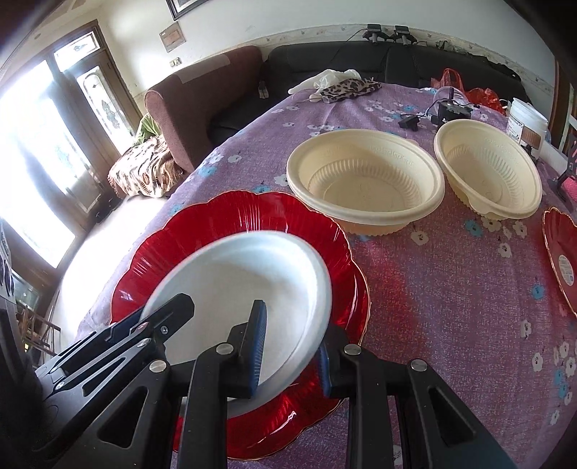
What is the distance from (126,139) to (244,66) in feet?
6.983

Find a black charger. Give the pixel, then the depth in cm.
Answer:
(450, 108), 21.4 cm

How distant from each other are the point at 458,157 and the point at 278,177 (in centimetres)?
23.4

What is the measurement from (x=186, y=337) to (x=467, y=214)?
0.917ft

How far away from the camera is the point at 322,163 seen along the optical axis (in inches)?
8.71

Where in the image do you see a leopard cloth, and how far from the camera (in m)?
[346,86], 0.383 m

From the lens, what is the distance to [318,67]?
3.365 ft

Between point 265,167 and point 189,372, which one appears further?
point 265,167

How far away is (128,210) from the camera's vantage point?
1.817 metres

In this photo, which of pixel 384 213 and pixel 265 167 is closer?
pixel 384 213

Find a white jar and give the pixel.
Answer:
(526, 119)

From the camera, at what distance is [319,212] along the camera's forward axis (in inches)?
5.90

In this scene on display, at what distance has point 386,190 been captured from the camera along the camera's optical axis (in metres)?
0.209

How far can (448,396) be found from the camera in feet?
0.146

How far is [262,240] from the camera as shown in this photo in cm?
14.4

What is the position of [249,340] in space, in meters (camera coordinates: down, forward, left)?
(0.037, 0.083, 0.015)

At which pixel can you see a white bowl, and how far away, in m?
(245, 281), 0.151 m

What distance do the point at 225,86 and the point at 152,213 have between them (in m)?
1.189

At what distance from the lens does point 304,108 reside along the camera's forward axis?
381 millimetres

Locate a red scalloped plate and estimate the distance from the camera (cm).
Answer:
[234, 213], 18.5 cm

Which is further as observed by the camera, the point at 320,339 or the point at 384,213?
the point at 384,213

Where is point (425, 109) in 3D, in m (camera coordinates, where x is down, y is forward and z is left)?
(-0.281, 0.312, -0.283)
